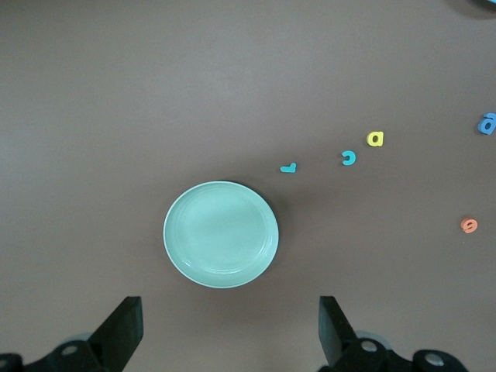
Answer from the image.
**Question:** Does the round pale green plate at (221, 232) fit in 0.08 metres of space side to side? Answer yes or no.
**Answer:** No

